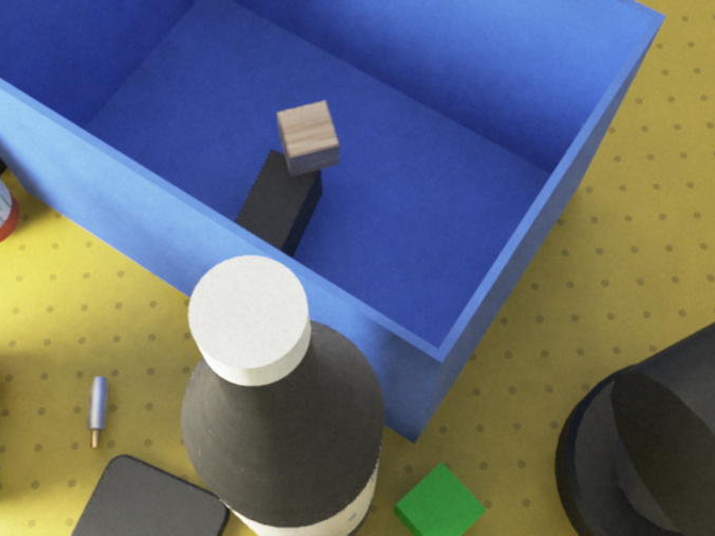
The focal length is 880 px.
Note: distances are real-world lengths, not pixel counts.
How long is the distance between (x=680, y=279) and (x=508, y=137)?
0.137 metres

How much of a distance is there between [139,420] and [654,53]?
41.9cm

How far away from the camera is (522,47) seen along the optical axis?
483mm

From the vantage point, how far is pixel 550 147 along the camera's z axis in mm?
546

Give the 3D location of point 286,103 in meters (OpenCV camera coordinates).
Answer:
(-0.048, -0.111, 0.590)

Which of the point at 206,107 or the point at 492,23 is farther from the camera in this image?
the point at 206,107

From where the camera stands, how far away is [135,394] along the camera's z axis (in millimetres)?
518

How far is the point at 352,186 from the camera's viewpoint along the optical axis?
56.7 cm

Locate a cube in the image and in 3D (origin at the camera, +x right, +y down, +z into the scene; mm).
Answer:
(438, 505), at (43, 125, 462)

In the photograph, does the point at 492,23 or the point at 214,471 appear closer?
the point at 214,471

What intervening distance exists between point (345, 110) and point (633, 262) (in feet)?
0.688

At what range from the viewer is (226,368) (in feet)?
0.713

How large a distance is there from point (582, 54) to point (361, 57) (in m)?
0.172

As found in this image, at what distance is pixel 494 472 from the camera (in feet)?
1.646

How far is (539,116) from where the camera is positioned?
526 millimetres

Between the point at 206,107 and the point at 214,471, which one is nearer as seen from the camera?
the point at 214,471

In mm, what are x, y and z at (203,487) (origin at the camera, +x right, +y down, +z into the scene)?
(-88, 125, 497)

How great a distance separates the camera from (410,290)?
54.0cm
